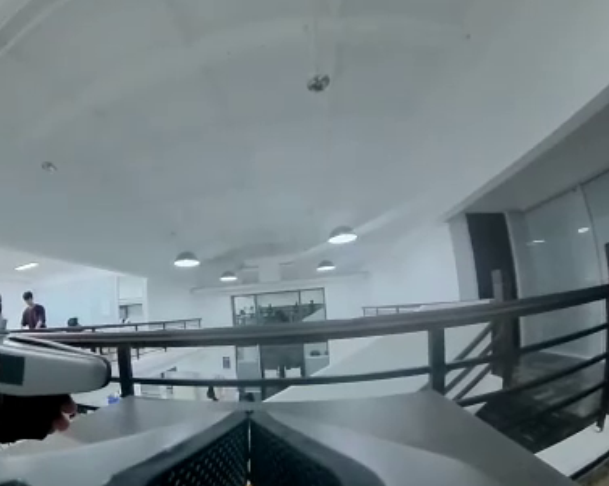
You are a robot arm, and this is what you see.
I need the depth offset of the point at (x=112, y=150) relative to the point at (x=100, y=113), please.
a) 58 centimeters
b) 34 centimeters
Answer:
a
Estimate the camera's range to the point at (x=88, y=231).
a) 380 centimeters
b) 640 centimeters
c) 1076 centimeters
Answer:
a
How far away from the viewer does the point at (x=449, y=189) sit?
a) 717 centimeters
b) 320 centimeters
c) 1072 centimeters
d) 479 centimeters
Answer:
b
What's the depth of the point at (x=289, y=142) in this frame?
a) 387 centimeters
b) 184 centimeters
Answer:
a
